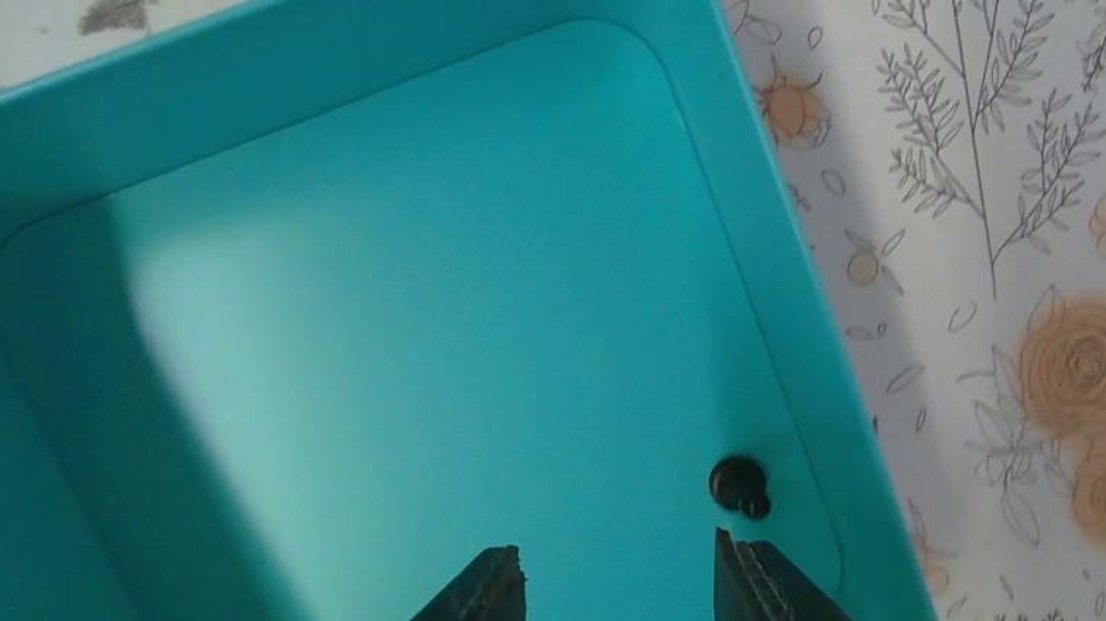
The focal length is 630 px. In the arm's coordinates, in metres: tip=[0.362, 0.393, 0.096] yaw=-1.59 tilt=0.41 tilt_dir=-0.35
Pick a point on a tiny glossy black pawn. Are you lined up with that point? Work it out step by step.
Tiny glossy black pawn: pixel (736, 476)
Going straight down, the gripper lands at: (596, 465)
Offset right in the picture ≈ 0.038 m
Offset up in the picture ≈ -0.004 m
Picture right, in the arm's axes = (cos(yaw), sin(yaw)) = (cos(-1.59), sin(-1.59)) = (-0.019, -1.000)
Picture up, in the arm's axes = (-sin(yaw), cos(yaw)) = (1.000, -0.019)
Move = offset right × picture right + offset up × picture up = 0.038 × (-0.019, -1.000) + (-0.004) × (1.000, -0.019) = (-0.005, -0.038) m
Goal = tip + move = (0.362, 0.393) + (-0.005, -0.038) = (0.357, 0.355) m
Distance to move = √((-0.005)² + (-0.038)²) = 0.038 m
Lined up (within 0.02 m)? 0.038 ≥ 0.02, so no
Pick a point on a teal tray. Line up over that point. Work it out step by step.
Teal tray: pixel (413, 311)
Going straight down, the gripper lands at: (596, 465)
Offset right in the picture ≈ -0.049 m
Offset up in the picture ≈ 0.043 m
Picture right, in the arm's axes = (cos(yaw), sin(yaw)) = (cos(-1.59), sin(-1.59)) = (-0.019, -1.000)
Picture up, in the arm's axes = (-sin(yaw), cos(yaw)) = (1.000, -0.019)
Move = offset right × picture right + offset up × picture up = -0.049 × (-0.019, -1.000) + 0.043 × (1.000, -0.019) = (0.044, 0.048) m
Goal = tip + move = (0.362, 0.393) + (0.044, 0.048) = (0.406, 0.441) m
Distance to move = √(0.044² + 0.048²) = 0.065 m
Already lined up (within 0.02 m)? 0.065 ≥ 0.02, so no
